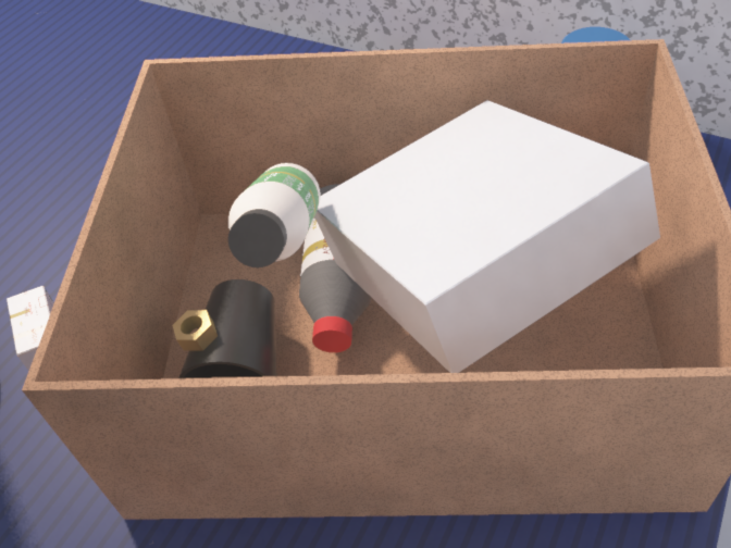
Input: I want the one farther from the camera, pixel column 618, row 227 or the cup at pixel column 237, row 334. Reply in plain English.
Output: That would be the cup at pixel column 237, row 334.
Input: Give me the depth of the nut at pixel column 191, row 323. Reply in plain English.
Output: Close to 55.3 cm.
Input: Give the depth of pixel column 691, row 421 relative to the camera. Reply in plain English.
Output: Somewhere near 41.8 cm.
